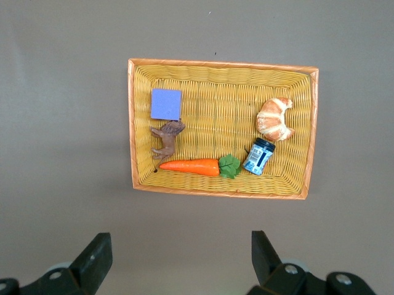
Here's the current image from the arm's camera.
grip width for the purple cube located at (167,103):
6 centimetres.
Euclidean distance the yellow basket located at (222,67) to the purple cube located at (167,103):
13 centimetres.
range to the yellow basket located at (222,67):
48 centimetres.
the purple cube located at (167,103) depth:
49 centimetres.
